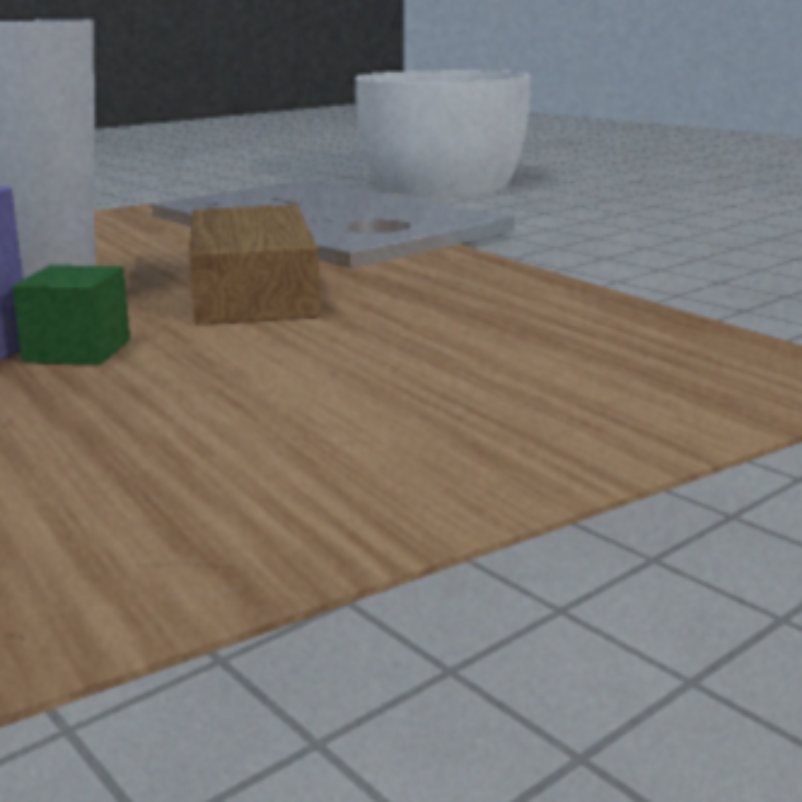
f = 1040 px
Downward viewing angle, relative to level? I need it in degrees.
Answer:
21
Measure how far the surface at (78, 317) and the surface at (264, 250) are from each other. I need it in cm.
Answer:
7.9
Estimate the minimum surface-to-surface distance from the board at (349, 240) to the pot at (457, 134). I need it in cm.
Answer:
3.9
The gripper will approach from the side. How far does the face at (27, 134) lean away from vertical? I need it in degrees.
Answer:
5
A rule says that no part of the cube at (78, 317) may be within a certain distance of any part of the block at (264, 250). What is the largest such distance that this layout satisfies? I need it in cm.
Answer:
2.7
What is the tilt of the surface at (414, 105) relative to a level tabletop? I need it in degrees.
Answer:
89
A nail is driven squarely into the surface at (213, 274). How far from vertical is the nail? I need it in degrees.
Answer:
90
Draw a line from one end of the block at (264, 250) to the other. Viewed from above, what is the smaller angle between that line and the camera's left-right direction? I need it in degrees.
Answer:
80
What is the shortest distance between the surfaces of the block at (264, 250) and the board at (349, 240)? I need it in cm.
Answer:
1.2
